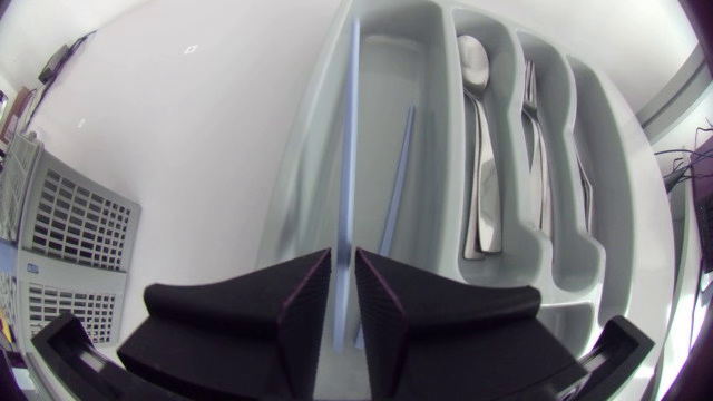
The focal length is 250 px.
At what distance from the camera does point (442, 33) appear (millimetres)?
157 millimetres.

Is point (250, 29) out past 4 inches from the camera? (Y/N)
Y.

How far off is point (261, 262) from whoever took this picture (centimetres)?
11.0 centimetres.

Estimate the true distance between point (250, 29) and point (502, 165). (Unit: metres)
0.301 metres.

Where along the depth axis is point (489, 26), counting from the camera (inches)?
6.7 inches.

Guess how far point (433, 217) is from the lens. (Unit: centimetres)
12.8 centimetres.

